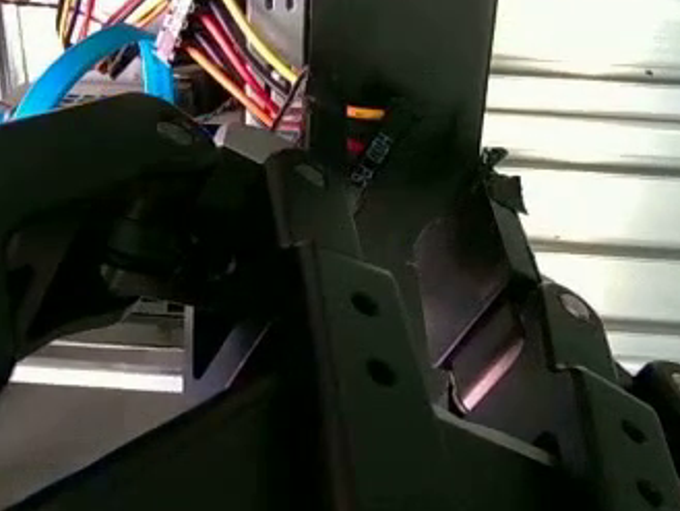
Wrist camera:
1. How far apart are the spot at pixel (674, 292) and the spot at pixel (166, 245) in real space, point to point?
Approximately 13.3 in.
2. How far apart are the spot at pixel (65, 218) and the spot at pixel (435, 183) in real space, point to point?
Approximately 3.8 in.
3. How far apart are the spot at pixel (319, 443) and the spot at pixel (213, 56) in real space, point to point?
Approximately 4.2 in.
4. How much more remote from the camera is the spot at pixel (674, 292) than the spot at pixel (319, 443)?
Approximately 12.4 in.
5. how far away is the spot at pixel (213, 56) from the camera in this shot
Approximately 6.4 in.
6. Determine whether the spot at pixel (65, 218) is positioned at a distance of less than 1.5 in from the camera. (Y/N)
N.
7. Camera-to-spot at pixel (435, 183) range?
Approximately 6.7 in.
